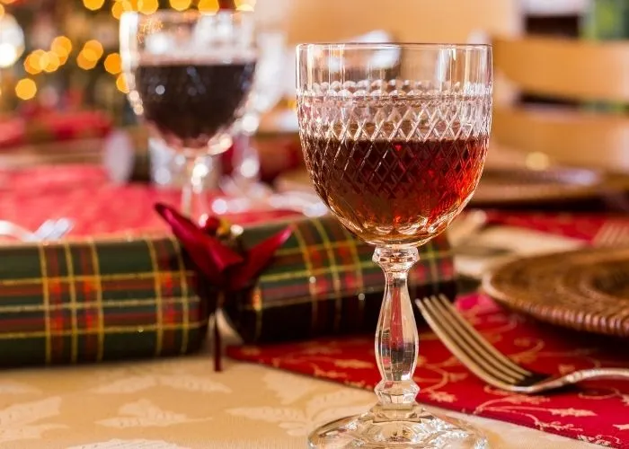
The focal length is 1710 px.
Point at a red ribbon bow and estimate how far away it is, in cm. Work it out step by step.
Location: (220, 259)
Edge pixels: (159, 203), (245, 287)
Span in pixels = sqrt((245 - 159)^2 + (287 - 203)^2) = 120 px
Real span: about 5.5 cm
Depth = focal length * real span / span in pixels = 1710 * 5.5 / 120 = 78.4 cm
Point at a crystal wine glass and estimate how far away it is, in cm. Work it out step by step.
Location: (189, 83)
Edge pixels: (183, 13), (201, 221)
Span in pixels = sqrt((201 - 183)^2 + (221 - 13)^2) = 209 px
Real span: about 11.4 cm
Depth = focal length * real span / span in pixels = 1710 * 11.4 / 209 = 93.3 cm
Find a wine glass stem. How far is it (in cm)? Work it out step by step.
Location: (396, 330)
Edge pixels: (396, 250), (396, 406)
Span in pixels = 406 - 250 = 156 px
Real span: about 6.1 cm
Depth = focal length * real span / span in pixels = 1710 * 6.1 / 156 = 66.9 cm
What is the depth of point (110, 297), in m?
0.773
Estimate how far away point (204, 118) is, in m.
0.931
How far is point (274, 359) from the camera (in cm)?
77.2
